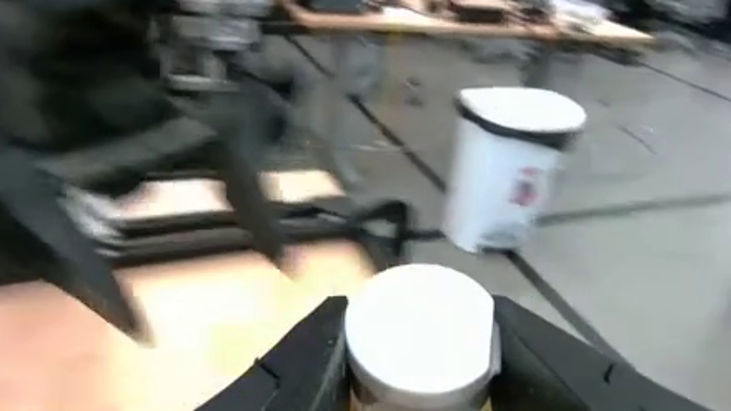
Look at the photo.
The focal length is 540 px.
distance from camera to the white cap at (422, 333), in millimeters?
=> 89 mm from the camera.
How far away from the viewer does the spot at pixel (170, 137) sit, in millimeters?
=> Looks like 238 mm.
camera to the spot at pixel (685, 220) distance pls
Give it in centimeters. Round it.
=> Estimated at 270 cm.
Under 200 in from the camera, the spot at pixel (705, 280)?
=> Yes
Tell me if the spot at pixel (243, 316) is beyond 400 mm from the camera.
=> Yes
